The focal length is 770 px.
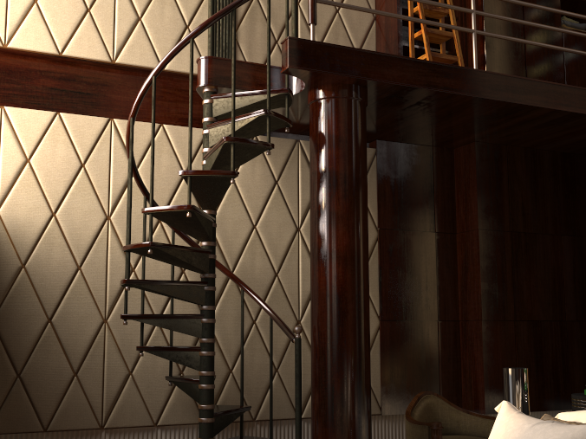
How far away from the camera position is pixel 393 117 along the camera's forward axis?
470cm

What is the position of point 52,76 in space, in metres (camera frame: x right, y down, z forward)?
(-1.40, -0.83, 4.45)

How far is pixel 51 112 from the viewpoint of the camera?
14.2ft

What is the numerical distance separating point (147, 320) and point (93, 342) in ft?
1.63

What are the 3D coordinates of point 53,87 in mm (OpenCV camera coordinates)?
(-1390, -764, 4444)

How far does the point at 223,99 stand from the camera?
162 inches

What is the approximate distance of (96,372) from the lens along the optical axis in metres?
4.24

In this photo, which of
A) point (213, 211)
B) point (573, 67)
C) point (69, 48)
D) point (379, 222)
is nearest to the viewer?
point (213, 211)

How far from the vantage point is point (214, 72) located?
410 cm

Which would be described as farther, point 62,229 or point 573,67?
point 573,67

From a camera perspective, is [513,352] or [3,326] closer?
[3,326]

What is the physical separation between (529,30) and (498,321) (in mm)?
2027

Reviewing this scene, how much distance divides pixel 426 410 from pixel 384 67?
2.02m

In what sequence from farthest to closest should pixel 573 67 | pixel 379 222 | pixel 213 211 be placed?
pixel 573 67
pixel 379 222
pixel 213 211

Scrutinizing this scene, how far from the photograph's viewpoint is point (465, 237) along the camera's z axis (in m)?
5.31

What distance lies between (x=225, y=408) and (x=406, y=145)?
225 cm

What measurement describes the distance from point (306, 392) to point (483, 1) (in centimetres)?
287

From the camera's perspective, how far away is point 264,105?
4.15 metres

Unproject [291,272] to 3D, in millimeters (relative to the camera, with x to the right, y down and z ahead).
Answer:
(-9, 333, 4837)

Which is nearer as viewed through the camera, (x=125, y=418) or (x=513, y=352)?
(x=125, y=418)

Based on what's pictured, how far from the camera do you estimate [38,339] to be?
4138mm

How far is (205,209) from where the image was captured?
403 cm

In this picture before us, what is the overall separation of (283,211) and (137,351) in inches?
49.5
